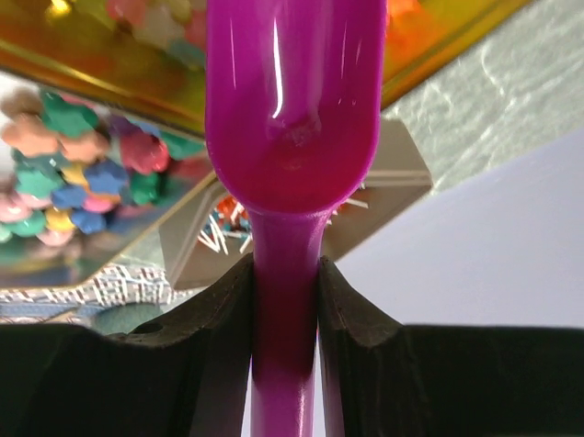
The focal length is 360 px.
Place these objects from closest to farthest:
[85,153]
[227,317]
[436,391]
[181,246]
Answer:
[436,391] < [227,317] < [85,153] < [181,246]

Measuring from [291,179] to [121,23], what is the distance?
10.4cm

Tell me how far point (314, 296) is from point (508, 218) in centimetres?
43.5

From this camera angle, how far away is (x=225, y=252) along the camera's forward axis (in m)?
0.363

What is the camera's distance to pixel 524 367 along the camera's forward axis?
0.101 feet

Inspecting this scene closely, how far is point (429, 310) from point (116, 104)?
0.461 metres

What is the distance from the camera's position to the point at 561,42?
26.3 cm

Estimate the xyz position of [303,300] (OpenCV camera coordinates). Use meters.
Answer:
(0.004, 0.026, 0.116)

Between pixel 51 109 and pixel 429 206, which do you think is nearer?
pixel 51 109

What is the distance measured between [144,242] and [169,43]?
0.238 m

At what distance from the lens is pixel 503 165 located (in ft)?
1.518

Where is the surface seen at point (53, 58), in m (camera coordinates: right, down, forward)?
(-0.078, -0.052, 0.118)

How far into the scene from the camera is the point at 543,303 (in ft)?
1.370

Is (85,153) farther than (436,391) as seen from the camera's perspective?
Yes

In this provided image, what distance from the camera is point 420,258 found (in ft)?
1.656

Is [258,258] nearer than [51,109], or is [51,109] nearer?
[258,258]

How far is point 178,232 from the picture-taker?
267 millimetres

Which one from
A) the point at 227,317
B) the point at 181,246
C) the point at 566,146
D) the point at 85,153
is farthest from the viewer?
the point at 566,146

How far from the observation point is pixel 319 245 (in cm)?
11.8

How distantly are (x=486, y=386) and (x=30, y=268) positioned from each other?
32.9 centimetres

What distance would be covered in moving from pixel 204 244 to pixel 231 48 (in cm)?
27.4

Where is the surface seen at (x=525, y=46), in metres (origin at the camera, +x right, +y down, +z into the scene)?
(0.168, -0.124, 0.253)

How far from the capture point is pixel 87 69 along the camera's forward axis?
0.125 m
